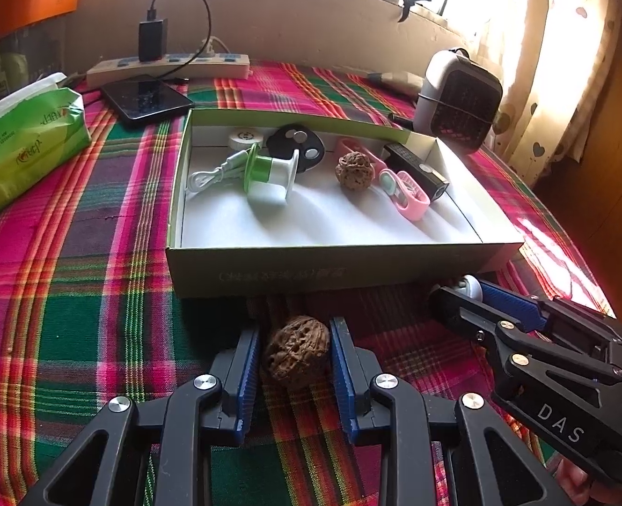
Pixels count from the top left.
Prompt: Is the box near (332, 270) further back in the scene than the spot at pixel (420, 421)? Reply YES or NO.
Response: YES.

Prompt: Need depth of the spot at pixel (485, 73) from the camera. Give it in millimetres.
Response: Depth: 271 millimetres.

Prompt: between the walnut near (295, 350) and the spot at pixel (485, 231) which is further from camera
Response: It's the spot at pixel (485, 231).

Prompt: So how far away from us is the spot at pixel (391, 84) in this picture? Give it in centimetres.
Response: I'd estimate 48.3 centimetres.

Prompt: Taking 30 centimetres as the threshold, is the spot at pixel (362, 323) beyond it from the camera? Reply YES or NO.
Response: NO.

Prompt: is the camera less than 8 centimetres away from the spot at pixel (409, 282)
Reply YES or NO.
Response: NO.

